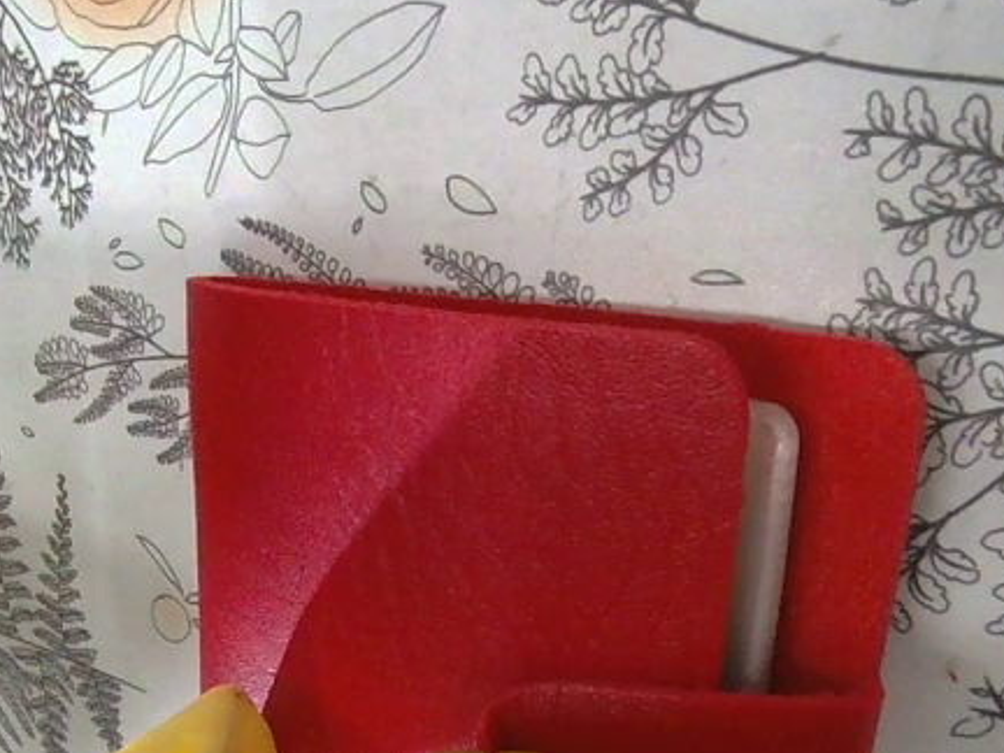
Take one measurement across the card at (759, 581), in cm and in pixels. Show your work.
Physical span ≈ 2.7 cm
Endpoints: (748, 692), (777, 405)
Span in the image = sqrt((777 - 748)^2 + (692 - 405)^2) = 288 px
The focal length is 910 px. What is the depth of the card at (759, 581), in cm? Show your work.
Depth = focal length * physical span / span in the image = 910 * 2.7 / 288 = 8.5 cm
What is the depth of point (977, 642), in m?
0.08
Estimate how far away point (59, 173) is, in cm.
12.0
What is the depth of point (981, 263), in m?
0.07
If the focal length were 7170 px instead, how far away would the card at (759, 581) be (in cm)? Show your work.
Depth = focal length * physical span / span in the image = 7170 * 2.7 / 288 = 67.2 cm
